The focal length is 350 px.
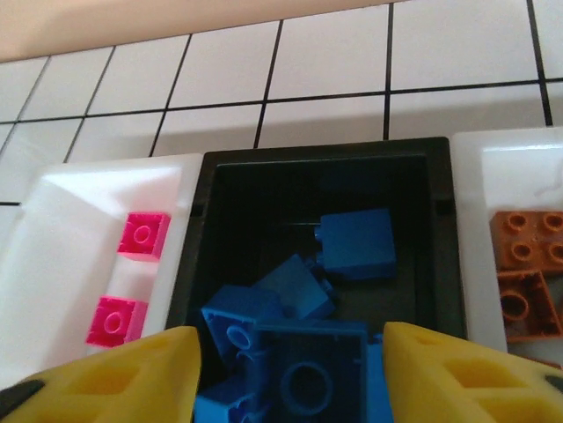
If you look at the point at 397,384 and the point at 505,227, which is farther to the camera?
the point at 505,227

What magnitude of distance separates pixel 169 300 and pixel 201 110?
20.5cm

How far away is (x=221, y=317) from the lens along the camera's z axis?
0.516 ft

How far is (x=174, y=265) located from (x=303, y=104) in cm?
17.7

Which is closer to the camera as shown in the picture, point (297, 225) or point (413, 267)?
point (413, 267)

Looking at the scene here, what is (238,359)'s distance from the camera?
154 mm

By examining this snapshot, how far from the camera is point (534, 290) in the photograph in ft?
0.544

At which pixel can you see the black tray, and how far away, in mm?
(325, 151), 165 mm

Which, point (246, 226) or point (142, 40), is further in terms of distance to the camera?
point (142, 40)

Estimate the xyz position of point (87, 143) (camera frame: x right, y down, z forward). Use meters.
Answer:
(-0.190, -0.071, 0.338)

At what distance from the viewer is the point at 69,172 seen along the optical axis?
21.3 cm

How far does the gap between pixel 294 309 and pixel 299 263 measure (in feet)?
0.083

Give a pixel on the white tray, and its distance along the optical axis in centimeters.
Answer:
[54, 229], 22.3 centimeters

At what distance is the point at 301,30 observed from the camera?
31.5 centimetres

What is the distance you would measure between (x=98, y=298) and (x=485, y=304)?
0.815ft

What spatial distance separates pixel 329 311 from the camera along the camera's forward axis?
19.3cm

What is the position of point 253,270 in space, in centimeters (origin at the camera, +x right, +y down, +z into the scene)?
(-1.7, 3.4, 21.7)

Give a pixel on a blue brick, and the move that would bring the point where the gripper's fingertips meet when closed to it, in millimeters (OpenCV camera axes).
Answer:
(308, 374), offset (9, 32, 52)

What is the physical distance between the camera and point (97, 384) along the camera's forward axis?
7.0cm

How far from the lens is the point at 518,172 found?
149 millimetres
